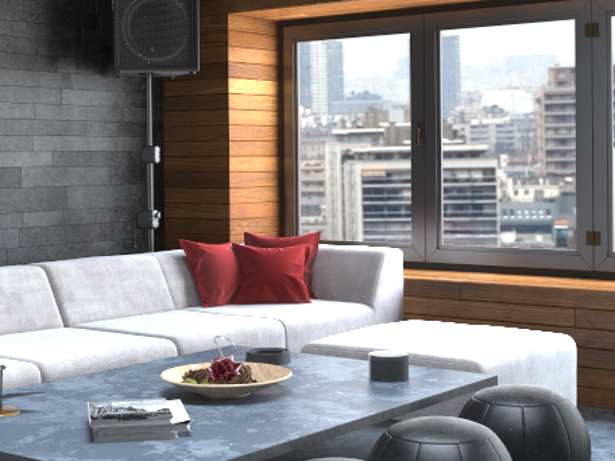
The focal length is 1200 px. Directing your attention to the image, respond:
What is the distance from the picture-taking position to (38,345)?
4509 millimetres

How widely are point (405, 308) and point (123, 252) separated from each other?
170cm

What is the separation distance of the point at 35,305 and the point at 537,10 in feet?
9.50

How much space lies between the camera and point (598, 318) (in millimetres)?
5451

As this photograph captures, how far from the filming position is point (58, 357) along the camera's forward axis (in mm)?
4257

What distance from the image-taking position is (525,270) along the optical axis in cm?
616

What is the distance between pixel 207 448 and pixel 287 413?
0.44m

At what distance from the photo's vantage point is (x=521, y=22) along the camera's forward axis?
20.0 ft

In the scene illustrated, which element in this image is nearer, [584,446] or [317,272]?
[584,446]

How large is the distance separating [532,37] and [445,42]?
0.51 m

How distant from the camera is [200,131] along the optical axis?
6.82m

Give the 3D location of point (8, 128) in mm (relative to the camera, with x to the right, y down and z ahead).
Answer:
(-1527, -521, 6070)

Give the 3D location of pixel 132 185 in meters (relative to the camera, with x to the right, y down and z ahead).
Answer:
(-1.00, -0.26, 6.80)

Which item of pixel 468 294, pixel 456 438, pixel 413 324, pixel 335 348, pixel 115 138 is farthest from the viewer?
pixel 115 138

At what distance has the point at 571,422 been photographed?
3.42 metres

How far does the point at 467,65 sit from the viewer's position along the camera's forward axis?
631 cm

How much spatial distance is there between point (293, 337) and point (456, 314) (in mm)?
993

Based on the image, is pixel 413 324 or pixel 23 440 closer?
pixel 23 440

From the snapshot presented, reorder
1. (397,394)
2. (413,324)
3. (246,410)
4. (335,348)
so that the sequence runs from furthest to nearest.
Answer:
(413,324) → (335,348) → (397,394) → (246,410)

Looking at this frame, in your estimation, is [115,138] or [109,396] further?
[115,138]

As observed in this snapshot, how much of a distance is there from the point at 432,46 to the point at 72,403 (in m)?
3.54

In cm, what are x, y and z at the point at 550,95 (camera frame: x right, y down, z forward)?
(123, -69, 603)

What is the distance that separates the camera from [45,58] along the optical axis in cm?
625
